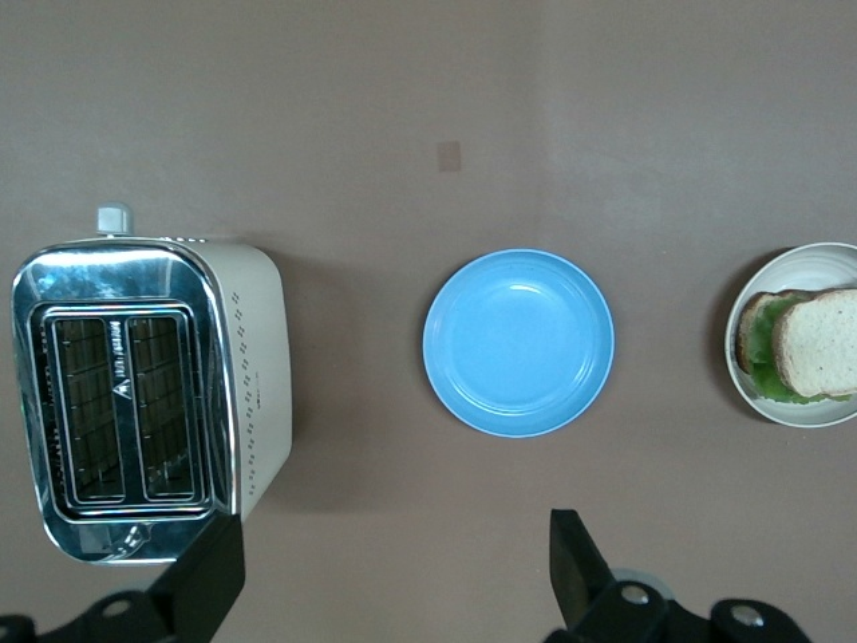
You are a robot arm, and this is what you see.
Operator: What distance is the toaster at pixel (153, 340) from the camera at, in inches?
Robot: 15.4 inches
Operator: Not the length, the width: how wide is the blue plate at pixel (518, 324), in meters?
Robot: 0.199 meters
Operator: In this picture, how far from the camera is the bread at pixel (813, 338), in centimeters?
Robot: 51.5 centimeters
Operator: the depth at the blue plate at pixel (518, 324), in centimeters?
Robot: 54.9 centimeters
